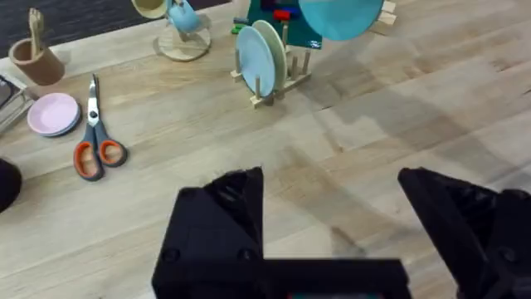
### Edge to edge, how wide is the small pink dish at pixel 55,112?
approximately 8.7 centimeters

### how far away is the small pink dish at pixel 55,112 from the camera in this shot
approximately 51.3 centimeters

